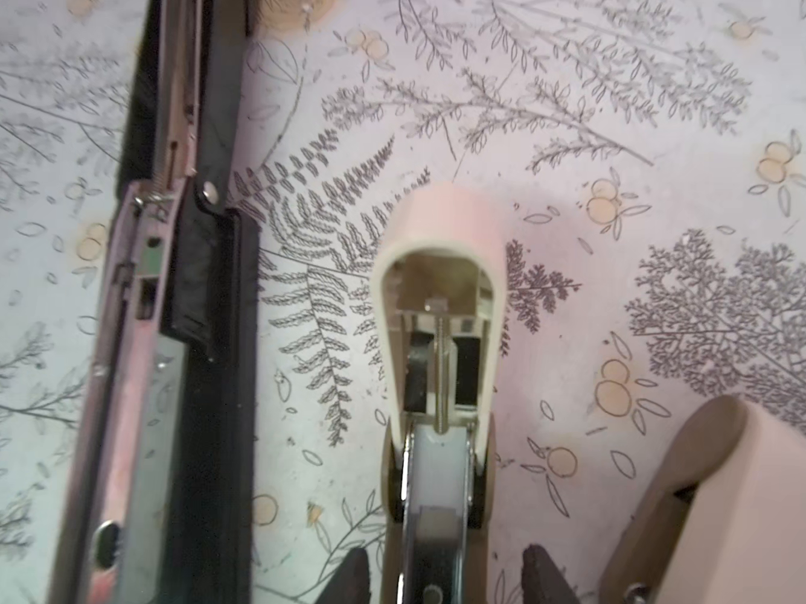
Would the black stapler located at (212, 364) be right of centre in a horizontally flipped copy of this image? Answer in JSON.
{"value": "yes"}

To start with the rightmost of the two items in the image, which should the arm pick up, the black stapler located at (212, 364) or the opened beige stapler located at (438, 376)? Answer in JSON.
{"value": "the opened beige stapler"}

